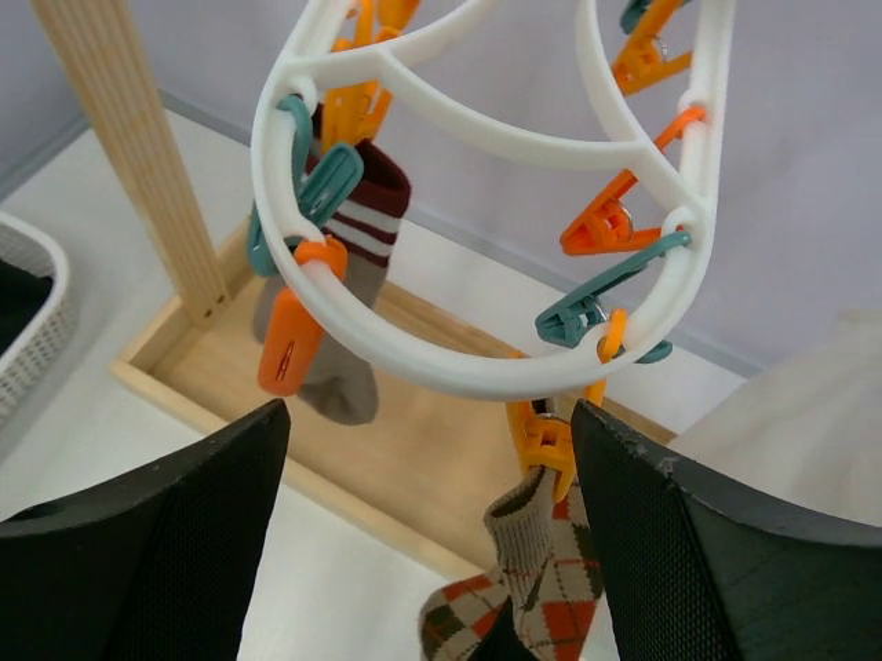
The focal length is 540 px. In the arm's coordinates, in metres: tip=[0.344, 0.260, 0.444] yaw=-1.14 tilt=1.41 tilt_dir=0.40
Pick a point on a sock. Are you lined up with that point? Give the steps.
Sock: pixel (546, 570)
Where the gripper would land if lowered straight down: (362, 580)
Error right in the image ~ 0.065 m
Error up in the image ~ -0.029 m
Image right, in the arm's axes = (cos(yaw), sin(yaw)) = (cos(-1.14), sin(-1.14)) = (0.418, -0.909)
Image up, in the arm's axes = (-sin(yaw), cos(yaw)) = (0.909, 0.418)
Move = error right * image right + error up * image up = 0.065 * (0.418, -0.909) + (-0.029) * (0.909, 0.418) = (0.001, -0.071) m
Goal = tip + move = (0.344, 0.260) + (0.001, -0.071) = (0.345, 0.189) m
Distance to move = sqrt(0.001**2 + (-0.071)**2) = 0.071 m
Lined up (within 0.02 m)? 0.071 >= 0.02, so no
